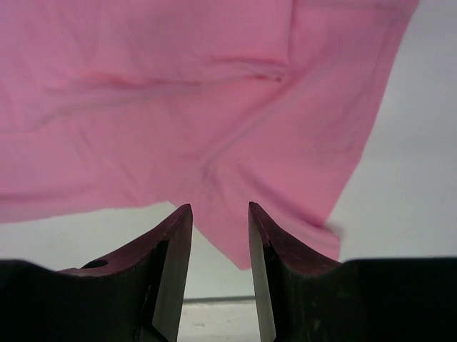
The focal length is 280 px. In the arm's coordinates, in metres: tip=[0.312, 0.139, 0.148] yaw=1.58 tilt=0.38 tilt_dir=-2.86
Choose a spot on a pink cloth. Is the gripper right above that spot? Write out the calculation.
Pink cloth: pixel (219, 105)
Spot straight below the gripper: (238, 130)
Offset right in the image: about -0.016 m
Offset up in the image: about 0.023 m
Image right, in the arm's axes = (cos(yaw), sin(yaw)) = (cos(1.58), sin(1.58)) = (-0.009, 1.000)
Image up, in the arm's axes = (-sin(yaw), cos(yaw)) = (-1.000, -0.009)
Move = offset right * image right + offset up * image up = -0.016 * (-0.009, 1.000) + 0.023 * (-1.000, -0.009) = (-0.023, -0.016) m
Goal = tip + move = (0.312, 0.139) + (-0.023, -0.016) = (0.289, 0.123) m
Length of the move = sqrt((-0.023)^2 + (-0.016)^2) = 0.028 m
Lined up (within 0.02 m)? 0.028 >= 0.02, so no
